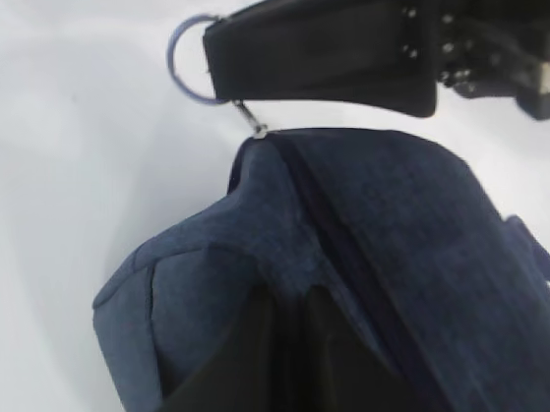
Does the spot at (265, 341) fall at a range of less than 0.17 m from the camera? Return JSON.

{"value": true}

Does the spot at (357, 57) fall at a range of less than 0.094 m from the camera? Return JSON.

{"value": false}

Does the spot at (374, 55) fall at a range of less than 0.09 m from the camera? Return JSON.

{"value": false}

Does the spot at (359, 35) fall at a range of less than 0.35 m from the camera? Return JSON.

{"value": true}

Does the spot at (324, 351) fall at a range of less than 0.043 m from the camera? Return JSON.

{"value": false}

